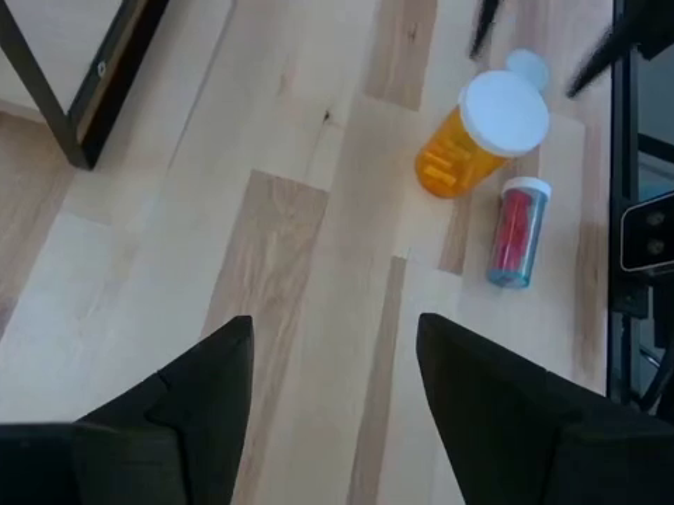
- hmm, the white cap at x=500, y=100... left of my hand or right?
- Right.
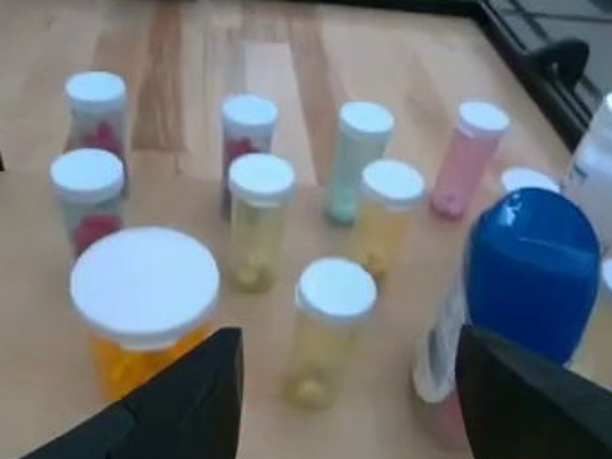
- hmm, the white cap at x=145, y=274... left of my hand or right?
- Left.
